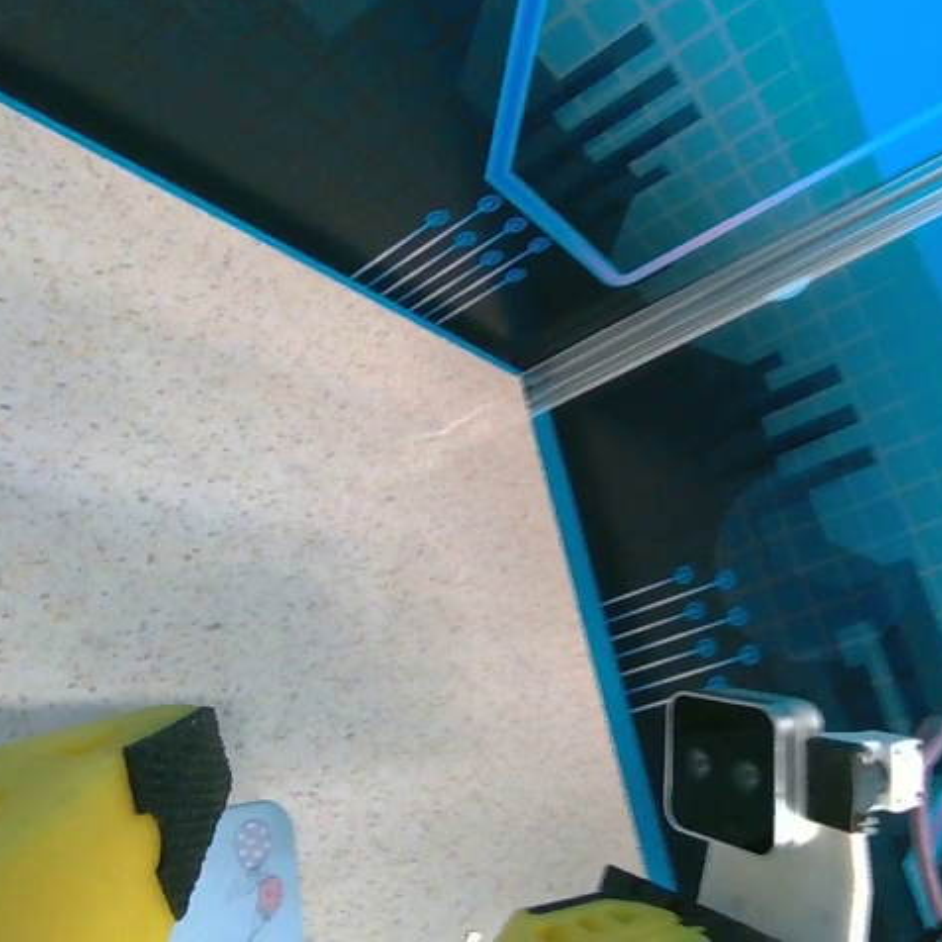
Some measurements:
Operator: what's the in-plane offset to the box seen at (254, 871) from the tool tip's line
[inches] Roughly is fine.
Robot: You'd go 5 in to the left and 7 in down.
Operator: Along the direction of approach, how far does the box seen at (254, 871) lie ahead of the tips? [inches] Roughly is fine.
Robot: 4 in from the fingertips.
